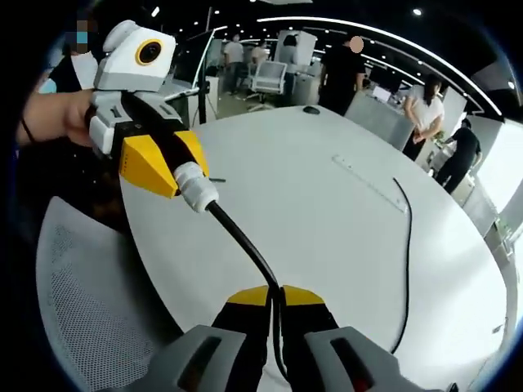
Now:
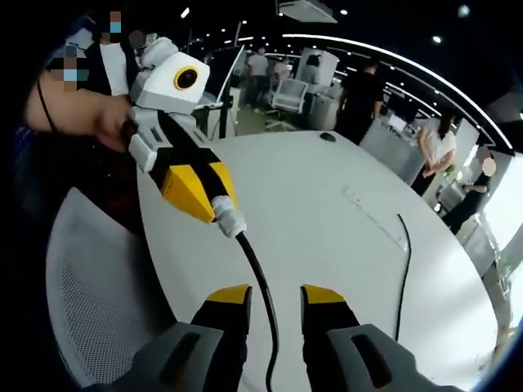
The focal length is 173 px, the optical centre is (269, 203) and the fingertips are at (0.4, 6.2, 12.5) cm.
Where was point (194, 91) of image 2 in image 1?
[158, 64]
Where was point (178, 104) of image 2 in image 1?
[143, 81]
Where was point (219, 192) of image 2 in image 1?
[184, 160]
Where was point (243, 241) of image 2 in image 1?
[217, 212]
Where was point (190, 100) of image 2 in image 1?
[156, 74]
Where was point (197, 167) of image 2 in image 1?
[158, 136]
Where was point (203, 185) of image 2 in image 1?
[164, 154]
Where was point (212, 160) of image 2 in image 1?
[178, 129]
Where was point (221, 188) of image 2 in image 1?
[187, 155]
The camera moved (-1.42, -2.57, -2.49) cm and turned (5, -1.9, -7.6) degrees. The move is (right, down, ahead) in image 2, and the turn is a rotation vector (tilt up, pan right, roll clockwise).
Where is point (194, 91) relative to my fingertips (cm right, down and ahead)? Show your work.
Match in image 1: (158, 64)
Lens distortion: too large to triangulate
Depth ~ 13.8 cm
Right of the camera ~ -7.7 cm
Down from the camera ~ -11.5 cm
Offset = (right, down, depth) - fingertips = (-7.7, -11.5, 13.8) - (0.4, 6.2, 12.5) = (-8.1, -17.7, 1.3) cm
Between the fingers? no
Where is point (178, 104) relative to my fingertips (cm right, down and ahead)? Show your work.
Match in image 1: (143, 81)
Lens distortion: too large to triangulate
Depth ~ 13.8 cm
Right of the camera ~ -9.3 cm
Down from the camera ~ -10.1 cm
Offset = (right, down, depth) - fingertips = (-9.3, -10.1, 13.8) - (0.4, 6.2, 12.5) = (-9.7, -16.3, 1.3) cm
Between the fingers? no
